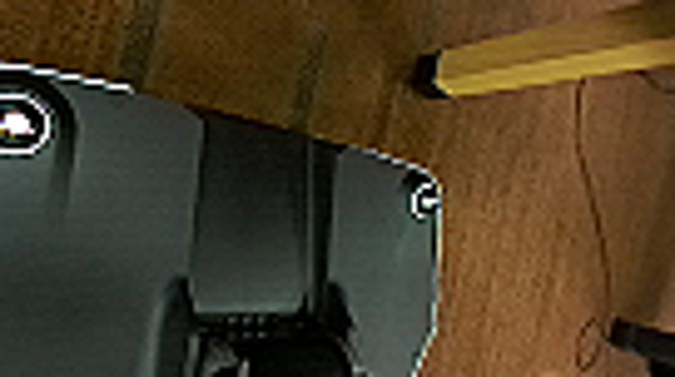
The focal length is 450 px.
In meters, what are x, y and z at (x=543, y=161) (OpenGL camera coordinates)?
(0.660, 0.088, -1.490)

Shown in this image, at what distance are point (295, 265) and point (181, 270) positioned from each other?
0.162 metres

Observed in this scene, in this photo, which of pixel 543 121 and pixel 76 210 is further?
pixel 543 121

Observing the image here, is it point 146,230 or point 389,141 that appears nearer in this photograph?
point 146,230

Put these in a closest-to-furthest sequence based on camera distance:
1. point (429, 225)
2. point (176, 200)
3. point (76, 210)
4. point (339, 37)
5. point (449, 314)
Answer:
point (76, 210)
point (176, 200)
point (429, 225)
point (339, 37)
point (449, 314)

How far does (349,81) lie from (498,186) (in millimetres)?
621

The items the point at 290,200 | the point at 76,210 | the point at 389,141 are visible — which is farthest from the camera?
the point at 389,141

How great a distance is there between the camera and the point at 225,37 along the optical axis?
2.581ft

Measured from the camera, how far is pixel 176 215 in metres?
0.460

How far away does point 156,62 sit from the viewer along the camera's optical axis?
71.3cm

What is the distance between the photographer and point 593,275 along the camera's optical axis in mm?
1792

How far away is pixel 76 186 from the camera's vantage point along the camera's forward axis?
15.96 inches

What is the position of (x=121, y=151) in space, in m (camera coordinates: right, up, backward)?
(-0.211, 0.036, -0.428)

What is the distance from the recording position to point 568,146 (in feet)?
5.208

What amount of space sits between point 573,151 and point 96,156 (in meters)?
1.588

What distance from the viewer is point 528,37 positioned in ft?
2.915

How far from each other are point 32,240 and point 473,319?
3.910ft

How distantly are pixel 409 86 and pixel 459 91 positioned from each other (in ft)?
0.390

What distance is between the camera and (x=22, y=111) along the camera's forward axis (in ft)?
1.233

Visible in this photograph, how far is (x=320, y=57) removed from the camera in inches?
36.11

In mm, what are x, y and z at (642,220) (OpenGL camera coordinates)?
(1353, -145, -2079)

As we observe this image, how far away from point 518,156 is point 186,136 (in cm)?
117.2

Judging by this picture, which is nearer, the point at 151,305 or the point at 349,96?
the point at 151,305
